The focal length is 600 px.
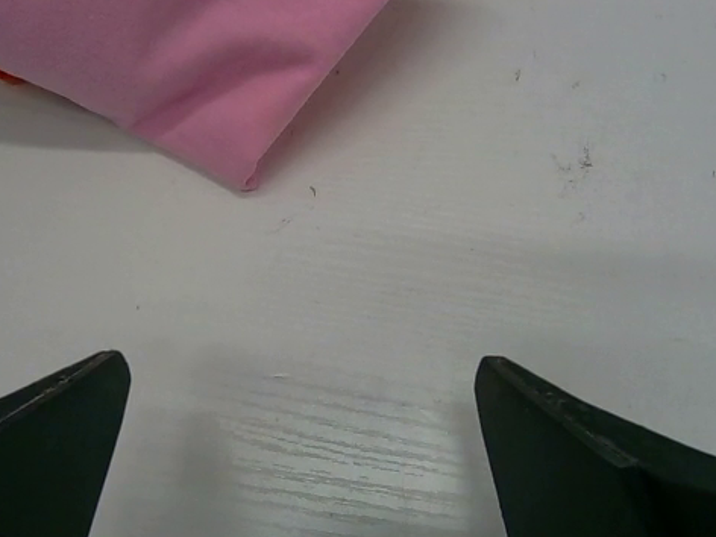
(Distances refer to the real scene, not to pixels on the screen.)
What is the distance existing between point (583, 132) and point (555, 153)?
0.014m

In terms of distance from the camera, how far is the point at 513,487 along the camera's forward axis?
0.121 meters

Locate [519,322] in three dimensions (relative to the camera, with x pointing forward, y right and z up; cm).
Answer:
(19.2, 5.1, -1.7)

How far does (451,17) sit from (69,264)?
0.180 meters

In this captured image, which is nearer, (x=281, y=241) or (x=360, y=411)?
(x=360, y=411)

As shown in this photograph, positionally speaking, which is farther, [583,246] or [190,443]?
[583,246]

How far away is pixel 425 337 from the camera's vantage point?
0.191 meters

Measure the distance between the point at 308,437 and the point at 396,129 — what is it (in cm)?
11.8

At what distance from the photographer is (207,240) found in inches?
8.32

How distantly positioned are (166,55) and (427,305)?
11.8cm

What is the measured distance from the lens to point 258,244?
209 millimetres

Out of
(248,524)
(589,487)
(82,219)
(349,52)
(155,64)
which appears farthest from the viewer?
(349,52)

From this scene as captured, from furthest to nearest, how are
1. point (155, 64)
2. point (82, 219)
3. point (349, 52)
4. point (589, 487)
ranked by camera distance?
1. point (349, 52)
2. point (82, 219)
3. point (155, 64)
4. point (589, 487)

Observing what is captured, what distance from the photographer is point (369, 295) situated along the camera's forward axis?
0.653 feet

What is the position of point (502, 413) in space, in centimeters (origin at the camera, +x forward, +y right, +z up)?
(12.8, 3.1, -3.1)

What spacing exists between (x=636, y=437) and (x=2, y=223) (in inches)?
8.85

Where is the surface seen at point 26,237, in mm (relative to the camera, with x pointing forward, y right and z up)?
(217, -125, 12)

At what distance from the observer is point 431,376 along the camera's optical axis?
0.609ft

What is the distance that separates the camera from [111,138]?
0.767 feet

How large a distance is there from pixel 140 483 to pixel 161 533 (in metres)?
0.017

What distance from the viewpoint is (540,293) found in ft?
0.642

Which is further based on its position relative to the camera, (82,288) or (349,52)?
(349,52)

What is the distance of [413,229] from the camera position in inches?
8.20
